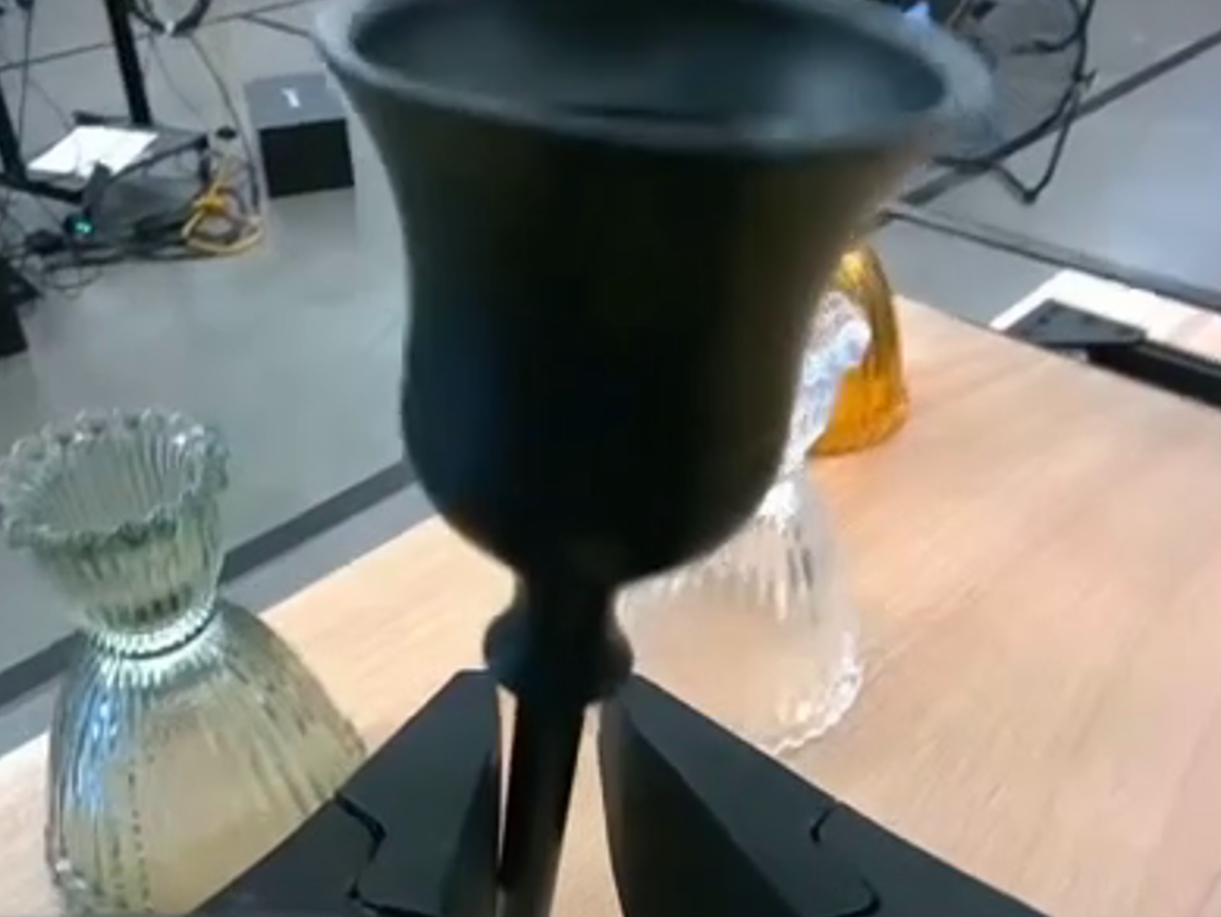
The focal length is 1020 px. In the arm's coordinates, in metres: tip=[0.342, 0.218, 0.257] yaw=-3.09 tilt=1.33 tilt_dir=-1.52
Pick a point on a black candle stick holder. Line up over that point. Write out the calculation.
Black candle stick holder: at (641, 246)
Spot straight below the gripper: (554, 714)
Error right in the picture: about 0.001 m
Error up in the picture: about -0.023 m, ignoring height (the point only appears above the landing spot because of the viewpoint)
Picture right, in the arm's axes = (cos(yaw), sin(yaw)) = (cos(-3.09), sin(-3.09)) = (-0.999, -0.052)
Picture up, in the arm's axes = (-sin(yaw), cos(yaw)) = (0.052, -0.999)
Move = error right * picture right + error up * picture up = 0.001 * (-0.999, -0.052) + (-0.023) * (0.052, -0.999) = (-0.002, 0.023) m
New position = tip + move = (0.342, 0.218) + (-0.002, 0.023) = (0.340, 0.241) m
Length of the move = sqrt((-0.002)^2 + 0.023^2) = 0.023 m
Lined up before moving (within 0.02 m)? 0.023 >= 0.02, so no
